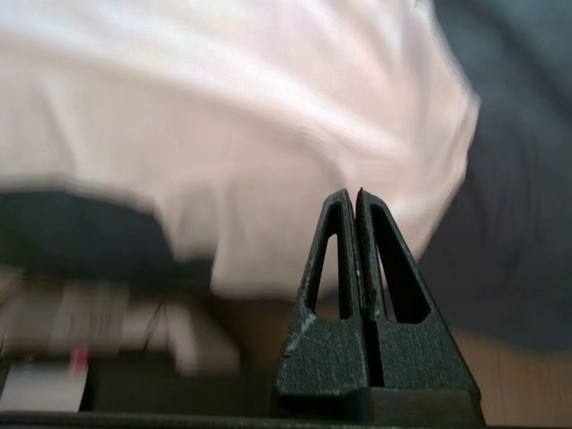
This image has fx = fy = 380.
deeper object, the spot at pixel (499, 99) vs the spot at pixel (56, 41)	the spot at pixel (56, 41)
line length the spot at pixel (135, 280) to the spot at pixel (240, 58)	0.20 m
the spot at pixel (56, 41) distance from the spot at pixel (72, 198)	0.16 m
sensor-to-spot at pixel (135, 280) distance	0.33 m
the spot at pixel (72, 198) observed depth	0.30 m
